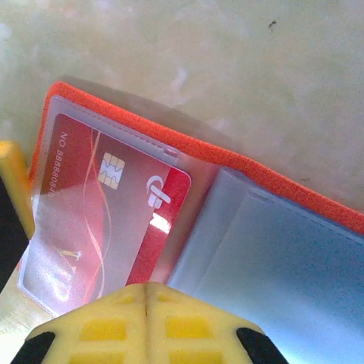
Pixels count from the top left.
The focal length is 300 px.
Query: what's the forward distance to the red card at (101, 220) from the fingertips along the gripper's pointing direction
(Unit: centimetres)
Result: 2.9
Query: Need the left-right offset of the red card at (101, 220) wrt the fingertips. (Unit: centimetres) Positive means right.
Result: -1.7
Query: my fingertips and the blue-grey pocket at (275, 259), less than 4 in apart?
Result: yes
